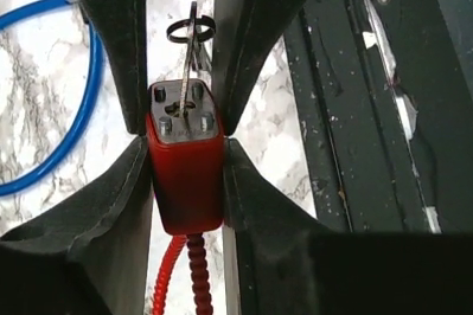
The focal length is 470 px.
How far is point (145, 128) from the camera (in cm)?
12.7
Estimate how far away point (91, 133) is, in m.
0.446
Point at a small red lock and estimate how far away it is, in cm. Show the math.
Pixel: (186, 145)
Endpoints: (151, 160), (224, 153)
Size in pixels = sqrt((224 - 151)**2 + (160 - 153)**2) = 73 px
True size ~ 1.8 cm
Depth = focal length * true size / size in pixels = 470 * 1.8 / 73 = 11.6 cm
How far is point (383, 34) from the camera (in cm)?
42.9
